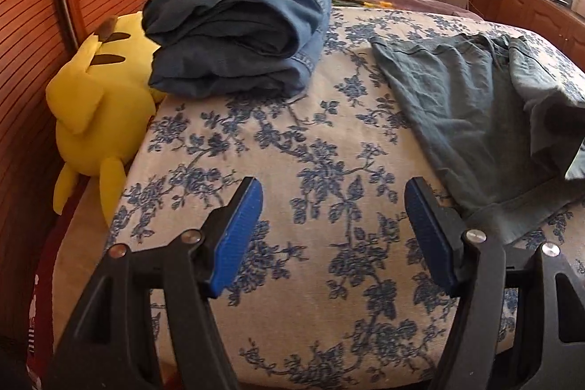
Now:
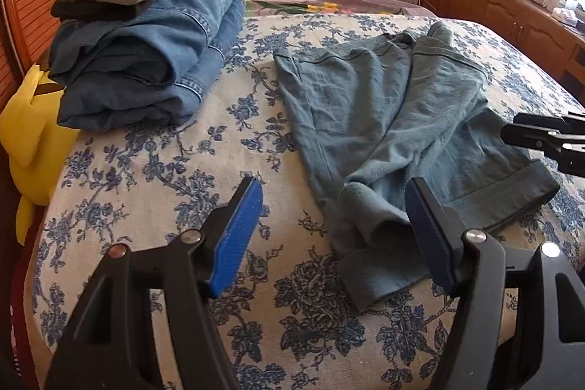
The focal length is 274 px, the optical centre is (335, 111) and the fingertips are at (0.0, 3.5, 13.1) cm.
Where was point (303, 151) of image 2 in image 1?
[418, 127]
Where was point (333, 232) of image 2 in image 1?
[459, 195]
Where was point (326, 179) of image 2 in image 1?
[443, 151]
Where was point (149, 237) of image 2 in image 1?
[269, 204]
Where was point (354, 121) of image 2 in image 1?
[453, 107]
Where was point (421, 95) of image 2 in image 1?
[509, 89]
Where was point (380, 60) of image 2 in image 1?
[463, 57]
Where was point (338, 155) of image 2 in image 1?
[447, 133]
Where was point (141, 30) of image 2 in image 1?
out of view
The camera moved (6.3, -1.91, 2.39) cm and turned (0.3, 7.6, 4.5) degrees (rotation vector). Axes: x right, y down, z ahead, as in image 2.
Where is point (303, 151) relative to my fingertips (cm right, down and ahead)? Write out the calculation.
Same point in image 1: (418, 127)
Lens distortion: small
Without the rotation = (418, 127) rotated by (-0.3, -7.6, -4.5) degrees = (381, 123)
Parallax in x = 381 - 303 = 78 px
Pixels from centre = 381 - 335 = 46 px
Depth = (focal length * move right - pixels from centre * move ahead) / parallax = (274 * 6.3 - 46 * 2.39) / 78 = (1726.2 - 109.94) / 78 = 1616.26 / 78 = 20.7 cm
Right of the camera = (x - centre x) * depth / focal length = (303 - 335) * 20.7 / 274 = -2.4 cm
Down from the camera = (y - centre y) * depth / focal length = (151 - 111) * 20.7 / 274 = 3.0 cm
Offset = (right, down, depth) - fingertips = (-2.4, 3.0, 20.7) - (0.0, 3.5, 13.1) = (-2.4, -0.5, 7.6) cm
Would the fingertips close on that exact spot? no
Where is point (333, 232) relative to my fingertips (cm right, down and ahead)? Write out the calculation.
Same point in image 1: (459, 195)
Lens distortion: too large to triangulate
Depth by eye ≈ 15.2 cm
Right of the camera ≈ -0.1 cm
Down from the camera ≈ 7.2 cm
Offset = (right, down, depth) - fingertips = (-0.1, 7.2, 15.2) - (0.0, 3.5, 13.1) = (-0.1, 3.7, 2.1) cm
Would the fingertips close on that exact spot? no
